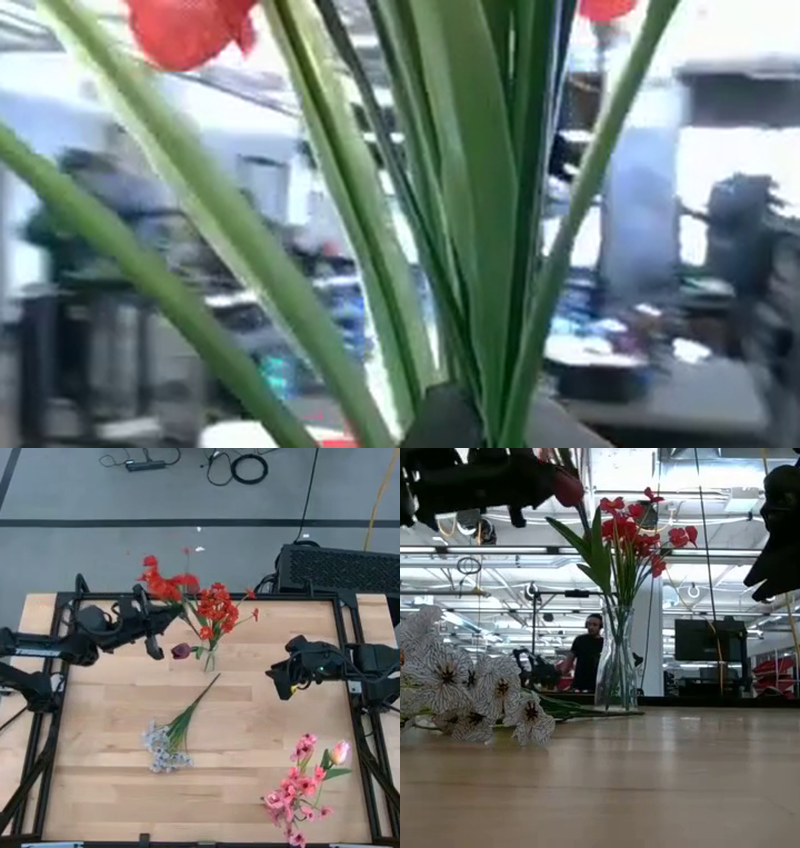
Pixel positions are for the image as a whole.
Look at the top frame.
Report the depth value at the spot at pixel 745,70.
4.59 m.
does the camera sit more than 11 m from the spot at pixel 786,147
No.
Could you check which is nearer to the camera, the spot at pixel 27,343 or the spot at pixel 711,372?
The spot at pixel 711,372.
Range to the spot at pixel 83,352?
4.50 m.
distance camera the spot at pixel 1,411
4.55 m.
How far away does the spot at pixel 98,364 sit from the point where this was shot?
4.55 m.
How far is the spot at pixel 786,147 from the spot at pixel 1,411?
4.57 m.
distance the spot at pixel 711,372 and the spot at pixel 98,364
3.95 m.
